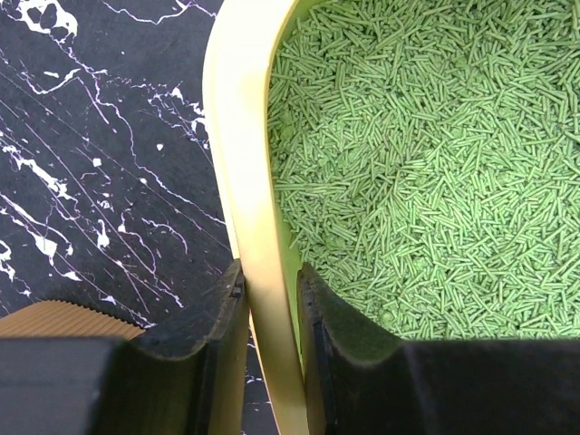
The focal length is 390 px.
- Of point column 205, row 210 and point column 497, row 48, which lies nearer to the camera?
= point column 497, row 48
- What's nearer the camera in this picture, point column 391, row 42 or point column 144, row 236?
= point column 391, row 42
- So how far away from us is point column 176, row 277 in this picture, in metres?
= 0.279
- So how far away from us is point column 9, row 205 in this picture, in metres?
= 0.285
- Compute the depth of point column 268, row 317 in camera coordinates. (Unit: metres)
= 0.129
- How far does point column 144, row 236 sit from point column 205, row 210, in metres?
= 0.051
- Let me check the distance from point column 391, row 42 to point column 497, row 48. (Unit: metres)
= 0.054
